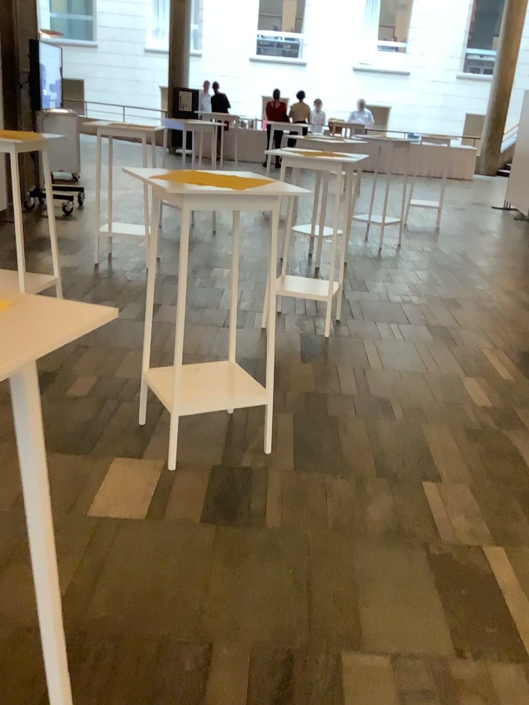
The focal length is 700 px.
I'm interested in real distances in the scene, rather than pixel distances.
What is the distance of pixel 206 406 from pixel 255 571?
77cm

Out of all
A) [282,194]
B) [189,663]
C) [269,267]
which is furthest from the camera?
[269,267]

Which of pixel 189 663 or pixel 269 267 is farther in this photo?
pixel 269 267

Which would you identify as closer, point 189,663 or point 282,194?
point 189,663

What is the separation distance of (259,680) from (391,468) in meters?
1.41

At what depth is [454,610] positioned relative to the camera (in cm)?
228

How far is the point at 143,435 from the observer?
3.30 metres

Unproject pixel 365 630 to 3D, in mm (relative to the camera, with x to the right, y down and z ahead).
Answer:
(315, 873, 2170)

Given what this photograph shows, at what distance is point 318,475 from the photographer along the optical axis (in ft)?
10.0

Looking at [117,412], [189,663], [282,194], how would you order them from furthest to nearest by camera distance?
[117,412] > [282,194] > [189,663]

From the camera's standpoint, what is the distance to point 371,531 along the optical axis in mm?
2680

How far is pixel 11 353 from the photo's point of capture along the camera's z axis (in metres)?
0.93

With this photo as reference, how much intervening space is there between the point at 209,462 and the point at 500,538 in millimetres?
1257

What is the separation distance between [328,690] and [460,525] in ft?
3.46

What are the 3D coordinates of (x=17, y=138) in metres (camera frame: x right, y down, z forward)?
(-1.43, -1.24, 4.16)

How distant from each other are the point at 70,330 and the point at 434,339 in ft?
13.6

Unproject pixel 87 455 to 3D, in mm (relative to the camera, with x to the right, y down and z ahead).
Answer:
(-785, 458, 3128)

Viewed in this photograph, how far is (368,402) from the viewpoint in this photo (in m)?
3.85

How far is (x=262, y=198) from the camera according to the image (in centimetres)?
271

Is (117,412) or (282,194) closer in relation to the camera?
(282,194)

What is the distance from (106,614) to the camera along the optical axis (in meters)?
2.16

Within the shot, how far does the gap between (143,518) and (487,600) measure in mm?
1282

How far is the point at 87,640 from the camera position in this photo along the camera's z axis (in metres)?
2.05
